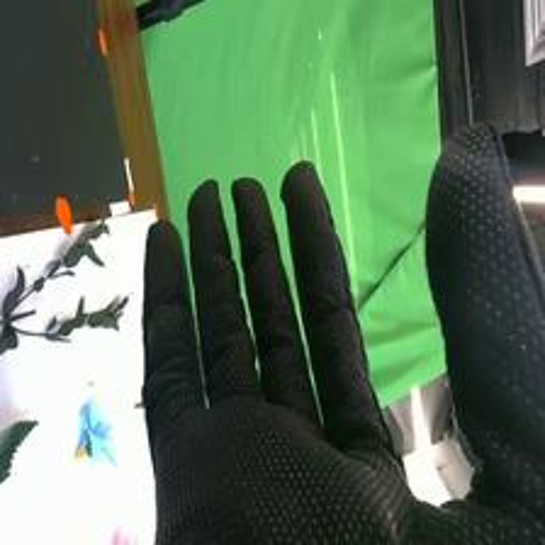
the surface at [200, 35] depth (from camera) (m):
1.22
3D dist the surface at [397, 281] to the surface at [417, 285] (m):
0.09
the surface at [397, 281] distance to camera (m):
1.32
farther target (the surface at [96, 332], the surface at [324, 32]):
surface at [324, 32]
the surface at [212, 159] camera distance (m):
1.30
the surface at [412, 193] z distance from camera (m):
1.29
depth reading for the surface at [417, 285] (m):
1.32
